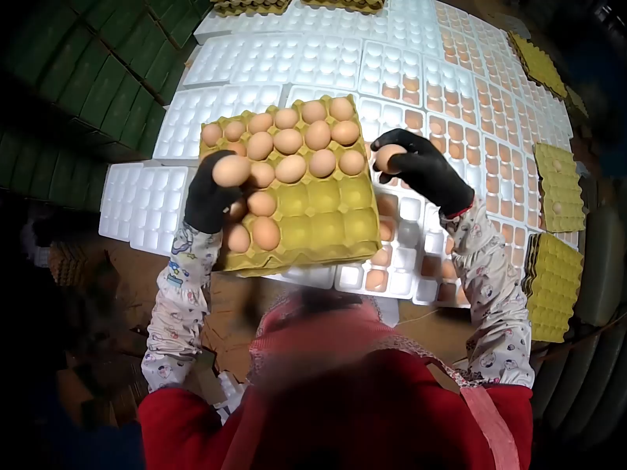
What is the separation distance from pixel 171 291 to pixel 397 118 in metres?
0.616

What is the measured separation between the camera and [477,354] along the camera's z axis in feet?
0.785

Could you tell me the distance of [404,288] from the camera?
53.0 centimetres

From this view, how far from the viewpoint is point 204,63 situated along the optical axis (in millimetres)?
586

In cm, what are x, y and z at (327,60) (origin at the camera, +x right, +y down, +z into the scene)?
(4.0, -50.7, 56.6)

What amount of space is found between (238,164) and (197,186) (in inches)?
2.40

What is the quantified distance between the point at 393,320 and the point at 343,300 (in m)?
0.128

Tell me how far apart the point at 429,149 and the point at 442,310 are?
1434mm

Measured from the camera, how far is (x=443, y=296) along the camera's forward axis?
0.529 metres

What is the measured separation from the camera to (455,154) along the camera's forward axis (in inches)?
21.54

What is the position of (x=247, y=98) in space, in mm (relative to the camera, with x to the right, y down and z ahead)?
(-181, -372, 564)

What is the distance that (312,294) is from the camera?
53.7cm

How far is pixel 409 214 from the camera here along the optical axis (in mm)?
529

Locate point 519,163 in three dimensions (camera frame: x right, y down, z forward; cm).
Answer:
(64.5, -21.9, 52.4)

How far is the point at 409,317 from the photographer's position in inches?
52.60

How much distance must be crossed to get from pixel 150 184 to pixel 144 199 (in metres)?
0.045

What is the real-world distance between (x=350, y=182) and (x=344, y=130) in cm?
8.6

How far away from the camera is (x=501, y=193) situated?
510 mm
